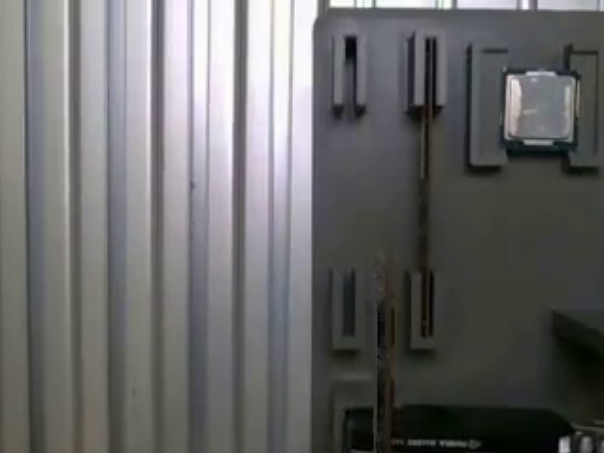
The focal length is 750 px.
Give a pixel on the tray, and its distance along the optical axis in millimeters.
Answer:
(365,231), 354 millimeters

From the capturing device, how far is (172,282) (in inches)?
14.30

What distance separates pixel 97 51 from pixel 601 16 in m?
0.238

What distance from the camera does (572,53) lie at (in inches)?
13.51

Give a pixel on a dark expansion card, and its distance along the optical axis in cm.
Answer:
(478,433), 29.1 cm

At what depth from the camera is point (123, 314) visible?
14.32 inches

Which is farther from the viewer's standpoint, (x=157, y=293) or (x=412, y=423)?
(x=157, y=293)

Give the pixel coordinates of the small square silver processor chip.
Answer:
(540, 110)

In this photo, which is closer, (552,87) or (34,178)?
(552,87)

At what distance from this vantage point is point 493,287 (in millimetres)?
353

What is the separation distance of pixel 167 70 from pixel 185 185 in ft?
0.181

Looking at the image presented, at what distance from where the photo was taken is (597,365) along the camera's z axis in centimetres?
35.5

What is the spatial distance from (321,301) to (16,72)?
0.593ft

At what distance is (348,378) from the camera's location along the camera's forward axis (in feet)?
1.163

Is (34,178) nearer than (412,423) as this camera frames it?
No

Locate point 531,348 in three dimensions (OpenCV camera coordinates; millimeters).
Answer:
(111, 59, 354)

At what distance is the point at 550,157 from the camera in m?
0.351

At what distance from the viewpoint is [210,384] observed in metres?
0.364

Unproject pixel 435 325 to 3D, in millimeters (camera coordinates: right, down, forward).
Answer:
(61, 45, 336)

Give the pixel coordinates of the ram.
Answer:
(380, 365)

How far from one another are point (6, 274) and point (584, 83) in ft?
0.942
